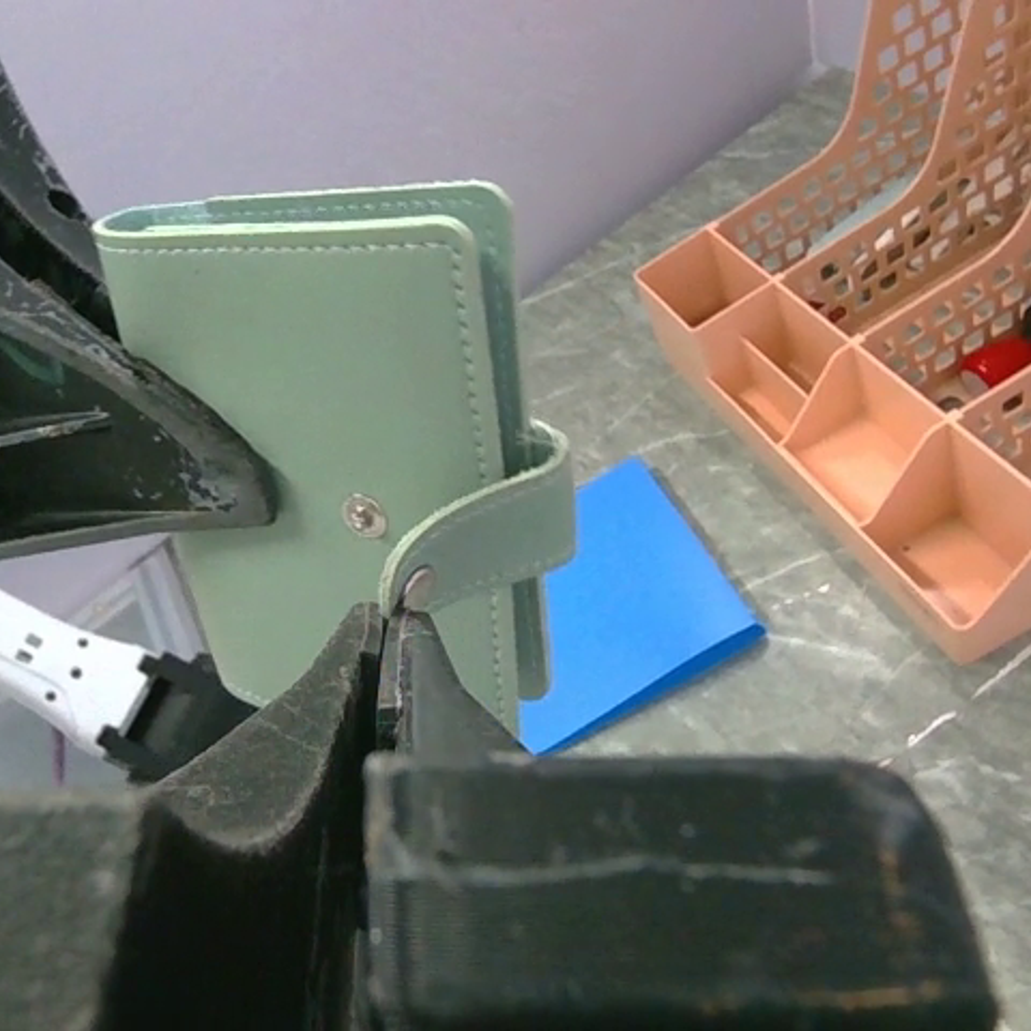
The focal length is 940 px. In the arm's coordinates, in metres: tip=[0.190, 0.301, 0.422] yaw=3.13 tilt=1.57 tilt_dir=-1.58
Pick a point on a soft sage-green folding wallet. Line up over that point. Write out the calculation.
Soft sage-green folding wallet: at (314, 306)
Going straight down, the gripper lands: below the image
Offset right in the image ≈ 0.001 m
Offset up in the image ≈ 0.042 m
Image right, in the arm's axes = (cos(yaw), sin(yaw)) = (cos(3.13), sin(3.13)) = (-1.000, 0.012)
Image up, in the arm's axes = (-sin(yaw), cos(yaw)) = (-0.012, -1.000)
Move = offset right × image right + offset up × image up = 0.001 × (-1.000, 0.012) + 0.042 × (-0.012, -1.000) = (-0.002, -0.042) m
Target = tip + move = (0.190, 0.301) + (-0.002, -0.042) = (0.188, 0.259) m
Length of the move = √((-0.002)² + (-0.042)²) = 0.042 m
Lined up already (within 0.02 m)? 0.042 ≥ 0.02, so no
